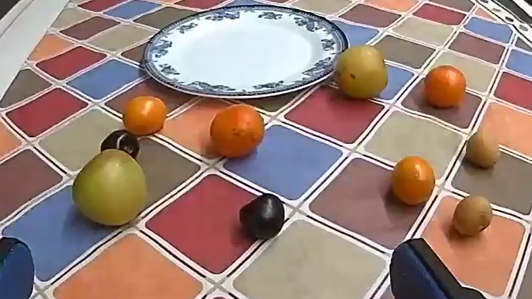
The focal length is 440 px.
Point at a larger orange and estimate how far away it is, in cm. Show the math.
Position in the image: (238, 127)
Endpoints: (235, 104), (238, 157)
Size in pixels = √((238 - 235)² + (157 - 104)²) = 53 px
Real size ≈ 3.9 cm
Distance = focal length × real size / size in pixels = 440 × 3.9 / 53 = 32.4 cm
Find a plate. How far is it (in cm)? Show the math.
Position in the image: (242, 51)
Endpoints: (143, 57), (347, 46)
Size in pixels = √((347 - 143)² + (57 - 46)²) = 204 px
Real size ≈ 21.6 cm
Distance = focal length × real size / size in pixels = 440 × 21.6 / 204 = 46.6 cm
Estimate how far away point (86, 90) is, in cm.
43.7
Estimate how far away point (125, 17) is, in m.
0.603
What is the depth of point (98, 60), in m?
0.490
